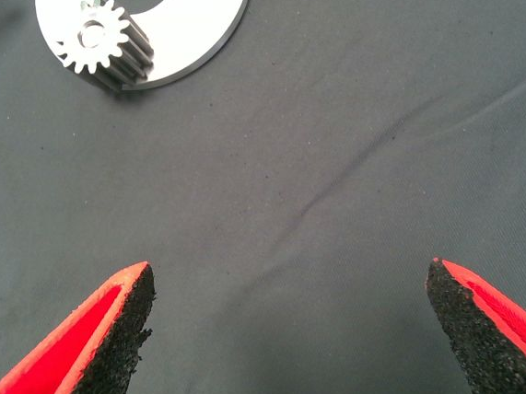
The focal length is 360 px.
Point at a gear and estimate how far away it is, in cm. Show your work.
Location: (106, 41)
Edges: (91, 78), (129, 15)
Apparent size = sqrt((129 - 91)^2 + (78 - 15)^2) = 74 px
Actual size: about 3.8 cm
Depth = focal length * actual size / apparent size = 360 * 3.8 / 74 = 18.5 cm
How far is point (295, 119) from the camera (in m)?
0.191
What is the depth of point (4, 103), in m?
0.215
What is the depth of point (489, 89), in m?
0.180
